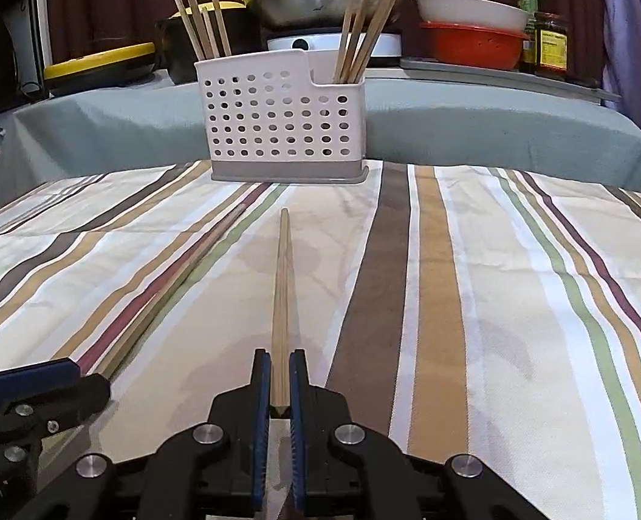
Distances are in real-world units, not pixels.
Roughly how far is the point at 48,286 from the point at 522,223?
1.300 ft

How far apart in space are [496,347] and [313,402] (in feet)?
0.392

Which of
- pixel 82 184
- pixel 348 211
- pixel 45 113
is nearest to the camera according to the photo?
pixel 348 211

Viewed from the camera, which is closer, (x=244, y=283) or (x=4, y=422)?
(x=4, y=422)

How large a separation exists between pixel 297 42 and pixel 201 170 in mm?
272

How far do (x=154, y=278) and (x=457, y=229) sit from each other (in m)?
0.233

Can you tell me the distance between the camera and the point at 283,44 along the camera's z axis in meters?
0.565

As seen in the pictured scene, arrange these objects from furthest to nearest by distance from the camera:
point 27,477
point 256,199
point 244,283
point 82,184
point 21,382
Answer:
1. point 82,184
2. point 256,199
3. point 244,283
4. point 21,382
5. point 27,477

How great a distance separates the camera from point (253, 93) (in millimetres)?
367

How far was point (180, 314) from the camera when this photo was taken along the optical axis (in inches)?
7.92

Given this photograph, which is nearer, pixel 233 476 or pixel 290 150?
pixel 233 476

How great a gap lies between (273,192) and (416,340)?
0.247 metres

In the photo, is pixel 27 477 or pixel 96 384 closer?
pixel 27 477

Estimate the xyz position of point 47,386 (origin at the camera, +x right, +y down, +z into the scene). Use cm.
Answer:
(-11.7, 5.5, 12.4)

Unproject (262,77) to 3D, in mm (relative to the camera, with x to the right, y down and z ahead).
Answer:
(-57, -191, 355)

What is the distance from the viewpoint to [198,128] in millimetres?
557

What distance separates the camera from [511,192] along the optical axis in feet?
1.191

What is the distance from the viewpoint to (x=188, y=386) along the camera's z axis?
155 millimetres

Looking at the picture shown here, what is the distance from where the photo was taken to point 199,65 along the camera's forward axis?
14.45 inches

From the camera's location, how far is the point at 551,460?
111 mm

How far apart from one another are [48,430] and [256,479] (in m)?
0.089

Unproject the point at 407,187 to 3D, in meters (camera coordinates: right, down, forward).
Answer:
(0.092, -0.075, 0.378)

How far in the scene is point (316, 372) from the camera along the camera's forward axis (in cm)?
16.4
